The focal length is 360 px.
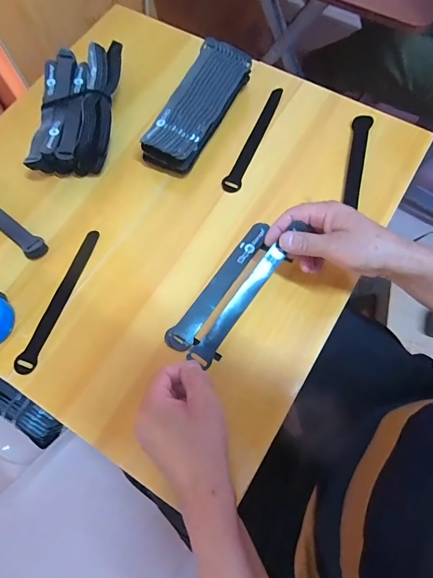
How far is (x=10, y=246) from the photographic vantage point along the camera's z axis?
0.48m

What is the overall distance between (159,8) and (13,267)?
3.110 ft

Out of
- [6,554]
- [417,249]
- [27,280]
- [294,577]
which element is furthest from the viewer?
[6,554]

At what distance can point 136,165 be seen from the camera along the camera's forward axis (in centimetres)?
52.9

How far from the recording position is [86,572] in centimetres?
93.3

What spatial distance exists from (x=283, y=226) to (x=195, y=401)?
21.2 centimetres

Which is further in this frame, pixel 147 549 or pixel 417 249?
pixel 147 549

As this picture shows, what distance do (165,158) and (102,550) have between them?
1016mm

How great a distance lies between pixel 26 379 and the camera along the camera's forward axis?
1.373 ft

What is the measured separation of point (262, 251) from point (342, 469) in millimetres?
285

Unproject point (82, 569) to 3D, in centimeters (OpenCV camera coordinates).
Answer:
(-35.1, 73.4, 93.5)

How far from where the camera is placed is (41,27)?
1.997 ft

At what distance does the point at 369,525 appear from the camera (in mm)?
319

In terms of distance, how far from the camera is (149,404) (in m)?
0.33

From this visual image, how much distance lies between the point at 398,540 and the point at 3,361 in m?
0.44

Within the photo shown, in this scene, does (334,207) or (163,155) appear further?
(163,155)

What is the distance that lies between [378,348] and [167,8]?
3.558 feet

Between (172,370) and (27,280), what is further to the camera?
(27,280)

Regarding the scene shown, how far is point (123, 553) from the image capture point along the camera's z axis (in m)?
0.96

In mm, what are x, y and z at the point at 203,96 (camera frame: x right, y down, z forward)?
(-18, -275, 511)

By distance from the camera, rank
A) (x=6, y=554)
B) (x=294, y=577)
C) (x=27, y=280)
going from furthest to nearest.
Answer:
(x=6, y=554) > (x=27, y=280) > (x=294, y=577)

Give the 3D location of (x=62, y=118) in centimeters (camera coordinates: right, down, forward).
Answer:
(-21.9, -24.3, 50.9)

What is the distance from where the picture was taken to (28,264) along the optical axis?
0.48 m
